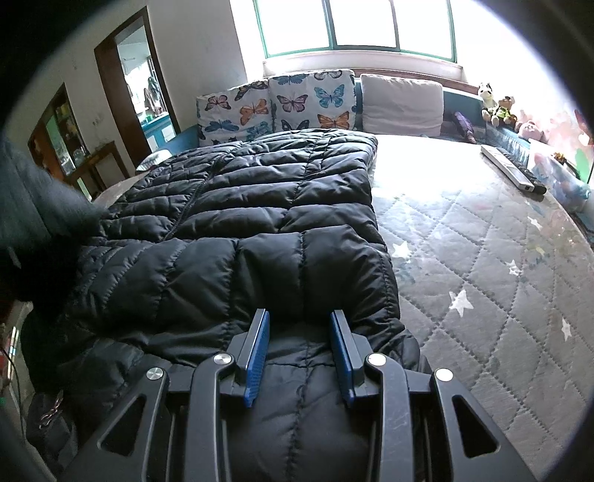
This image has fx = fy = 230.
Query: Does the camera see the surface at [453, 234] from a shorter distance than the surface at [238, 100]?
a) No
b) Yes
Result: b
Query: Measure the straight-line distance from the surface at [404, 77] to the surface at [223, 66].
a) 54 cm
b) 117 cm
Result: b
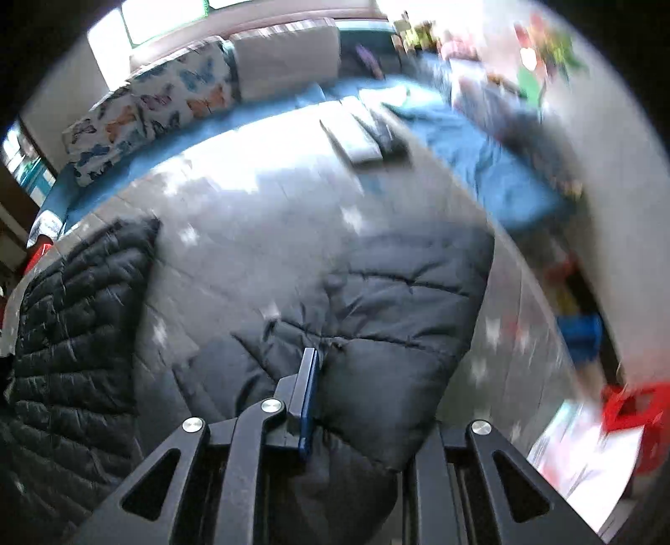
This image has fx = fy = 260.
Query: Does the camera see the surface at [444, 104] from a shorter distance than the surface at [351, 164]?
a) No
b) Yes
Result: a
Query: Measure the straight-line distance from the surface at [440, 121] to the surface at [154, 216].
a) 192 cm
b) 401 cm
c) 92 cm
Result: c
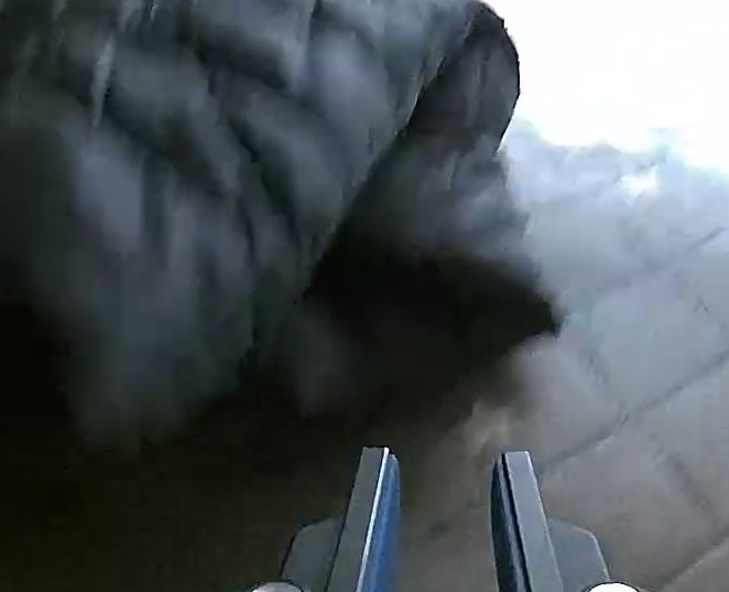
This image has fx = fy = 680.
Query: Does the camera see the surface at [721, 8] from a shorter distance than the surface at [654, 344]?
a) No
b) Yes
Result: a
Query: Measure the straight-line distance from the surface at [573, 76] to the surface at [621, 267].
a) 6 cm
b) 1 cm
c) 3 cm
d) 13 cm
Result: d
